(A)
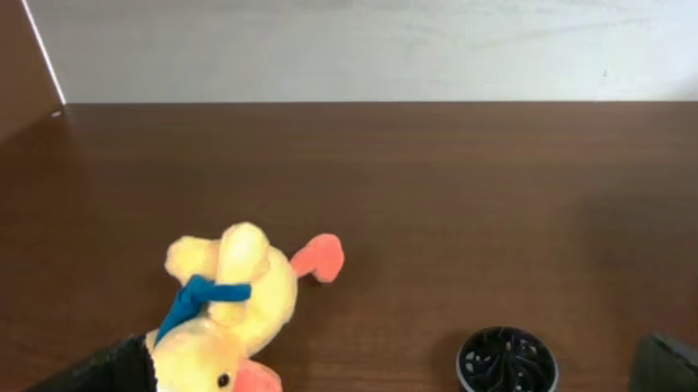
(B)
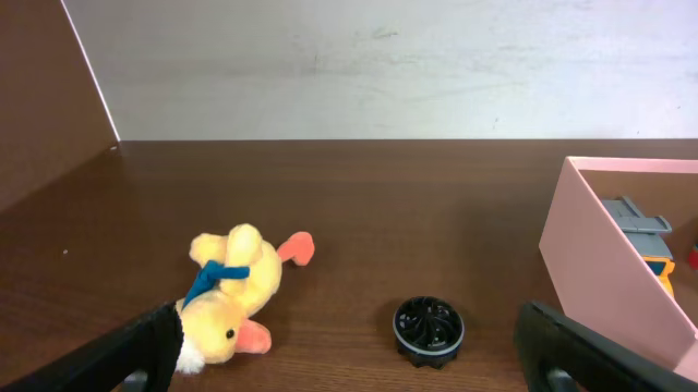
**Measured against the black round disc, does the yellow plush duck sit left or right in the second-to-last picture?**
left

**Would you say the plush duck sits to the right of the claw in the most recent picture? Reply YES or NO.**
NO

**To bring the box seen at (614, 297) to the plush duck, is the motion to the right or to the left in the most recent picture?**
left

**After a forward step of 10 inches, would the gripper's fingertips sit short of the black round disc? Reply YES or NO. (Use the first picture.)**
NO

